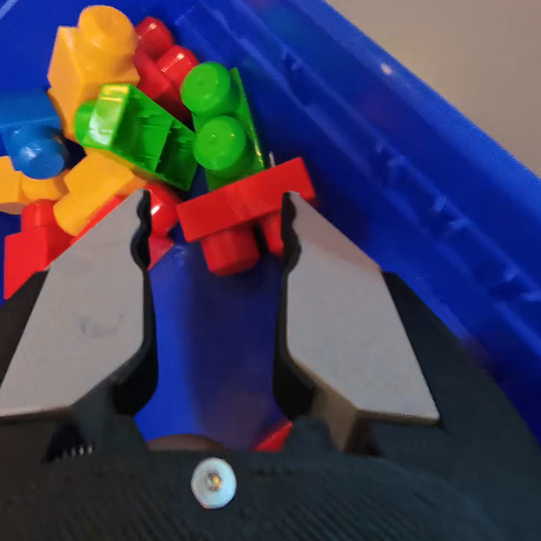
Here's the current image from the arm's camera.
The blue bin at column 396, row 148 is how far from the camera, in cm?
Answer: 10.7 cm
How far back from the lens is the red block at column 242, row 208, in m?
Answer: 0.159 m
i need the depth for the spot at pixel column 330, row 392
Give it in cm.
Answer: 7.1 cm
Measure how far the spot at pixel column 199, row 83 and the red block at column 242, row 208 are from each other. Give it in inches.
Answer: 2.7 in
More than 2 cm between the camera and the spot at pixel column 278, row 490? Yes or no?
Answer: Yes
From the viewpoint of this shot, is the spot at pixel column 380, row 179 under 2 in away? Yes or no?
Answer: No
